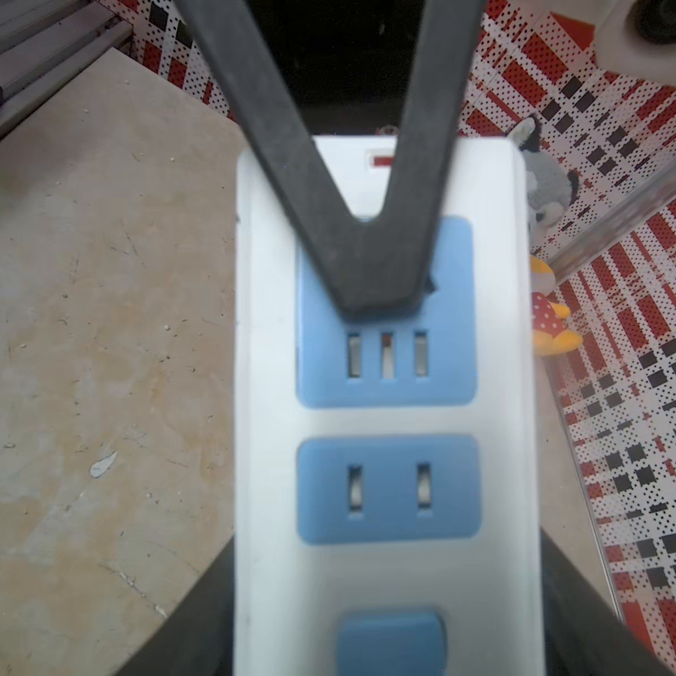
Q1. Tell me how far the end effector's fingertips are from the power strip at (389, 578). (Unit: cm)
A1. 3.2 centimeters

